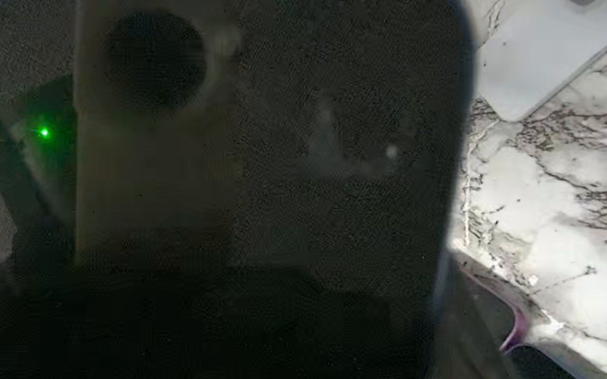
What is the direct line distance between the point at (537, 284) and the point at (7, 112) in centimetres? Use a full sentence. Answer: In the real scene, the point at (537, 284) and the point at (7, 112) are separated by 30.5 cm, point to point.
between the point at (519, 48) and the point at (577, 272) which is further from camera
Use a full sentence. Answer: For the point at (519, 48) versus the point at (577, 272), the deeper object is the point at (519, 48).
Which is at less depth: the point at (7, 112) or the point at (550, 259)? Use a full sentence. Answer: Of the two, the point at (7, 112) and the point at (550, 259), the one nearest the camera is the point at (7, 112).
